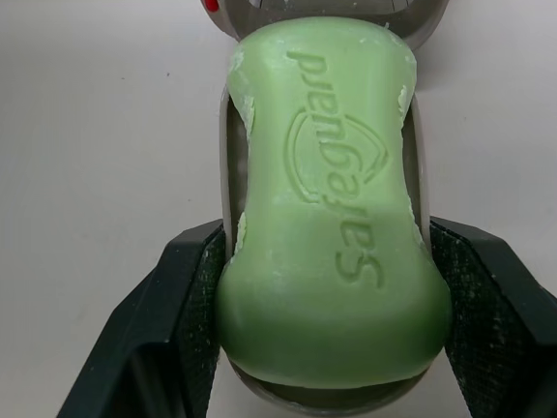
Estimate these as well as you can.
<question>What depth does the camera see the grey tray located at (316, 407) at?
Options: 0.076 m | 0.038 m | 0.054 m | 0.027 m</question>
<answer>0.076 m</answer>
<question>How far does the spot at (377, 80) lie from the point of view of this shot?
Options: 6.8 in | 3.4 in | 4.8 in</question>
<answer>3.4 in</answer>
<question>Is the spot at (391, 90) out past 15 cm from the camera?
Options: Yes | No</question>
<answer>No</answer>
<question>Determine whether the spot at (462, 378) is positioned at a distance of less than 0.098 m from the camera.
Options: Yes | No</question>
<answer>Yes</answer>
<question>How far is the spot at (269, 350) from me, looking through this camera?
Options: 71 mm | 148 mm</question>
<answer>71 mm</answer>
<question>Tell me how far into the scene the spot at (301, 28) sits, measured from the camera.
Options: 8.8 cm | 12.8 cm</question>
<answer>8.8 cm</answer>
